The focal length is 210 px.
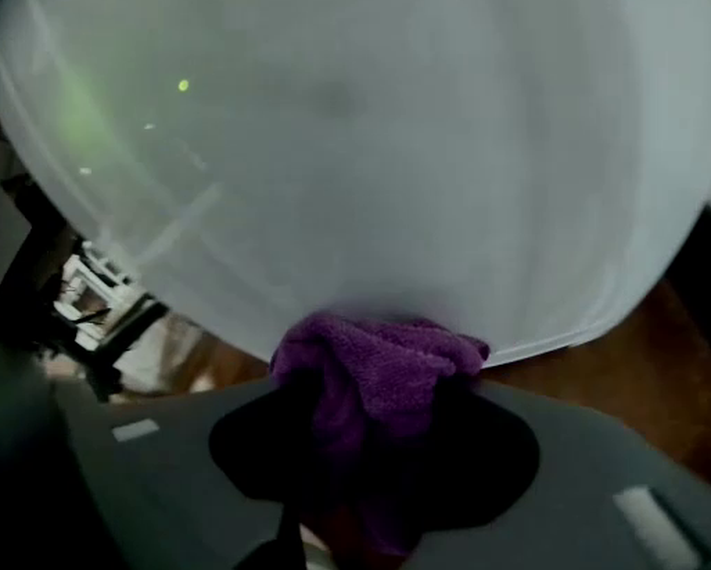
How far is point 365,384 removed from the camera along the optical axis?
0.075 metres

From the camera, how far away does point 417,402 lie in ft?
0.242

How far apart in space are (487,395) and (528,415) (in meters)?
0.015

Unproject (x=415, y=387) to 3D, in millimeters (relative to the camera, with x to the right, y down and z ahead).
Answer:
(22, 39, 73)

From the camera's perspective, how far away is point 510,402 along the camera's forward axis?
0.052 m

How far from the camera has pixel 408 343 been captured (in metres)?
0.079

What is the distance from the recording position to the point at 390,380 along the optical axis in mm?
74

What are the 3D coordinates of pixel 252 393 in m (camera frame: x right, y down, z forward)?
(-0.036, 0.038, 0.067)

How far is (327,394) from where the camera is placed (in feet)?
0.267

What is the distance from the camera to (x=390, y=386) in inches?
2.89

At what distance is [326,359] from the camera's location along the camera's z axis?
0.276 feet

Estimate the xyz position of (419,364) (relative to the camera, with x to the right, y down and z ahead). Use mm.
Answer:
(23, 30, 74)

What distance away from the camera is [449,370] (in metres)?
0.077
